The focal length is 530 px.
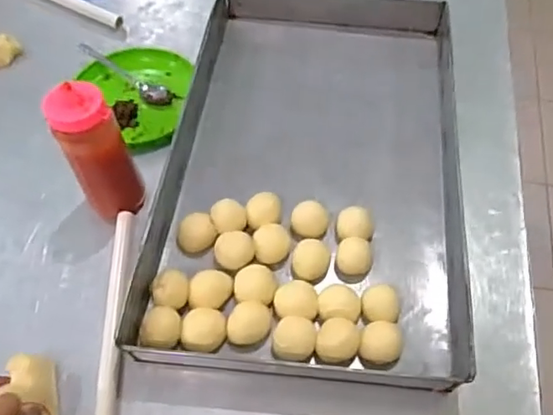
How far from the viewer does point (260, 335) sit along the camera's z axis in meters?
0.592

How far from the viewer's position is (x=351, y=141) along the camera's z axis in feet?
2.384

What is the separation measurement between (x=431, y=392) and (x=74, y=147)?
18.28 inches

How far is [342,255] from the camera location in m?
0.637

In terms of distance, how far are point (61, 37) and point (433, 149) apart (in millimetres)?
592

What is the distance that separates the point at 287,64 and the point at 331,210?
24.3 cm

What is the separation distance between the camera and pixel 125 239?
0.654 meters

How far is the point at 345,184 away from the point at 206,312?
0.249 m

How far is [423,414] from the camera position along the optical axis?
544 millimetres

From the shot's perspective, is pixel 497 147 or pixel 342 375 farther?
pixel 497 147

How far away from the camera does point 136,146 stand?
29.53 inches

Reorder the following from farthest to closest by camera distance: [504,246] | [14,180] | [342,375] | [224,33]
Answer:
[224,33]
[14,180]
[504,246]
[342,375]

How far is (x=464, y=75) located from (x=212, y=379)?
0.574 metres

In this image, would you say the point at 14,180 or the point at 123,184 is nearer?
the point at 123,184

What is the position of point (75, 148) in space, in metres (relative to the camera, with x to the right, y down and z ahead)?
(-0.214, -0.062, 0.593)

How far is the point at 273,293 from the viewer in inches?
24.00

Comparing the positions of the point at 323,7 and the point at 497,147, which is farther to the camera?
the point at 323,7

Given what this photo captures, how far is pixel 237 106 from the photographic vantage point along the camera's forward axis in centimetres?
76.2

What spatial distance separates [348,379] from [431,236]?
0.211 metres

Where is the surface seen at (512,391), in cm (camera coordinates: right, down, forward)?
(25.7, 20.0, 55.5)

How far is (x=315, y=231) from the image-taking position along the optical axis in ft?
2.123

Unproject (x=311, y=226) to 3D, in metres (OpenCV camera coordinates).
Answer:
(0.044, 0.024, 0.648)

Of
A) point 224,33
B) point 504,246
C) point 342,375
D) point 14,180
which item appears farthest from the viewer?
point 224,33
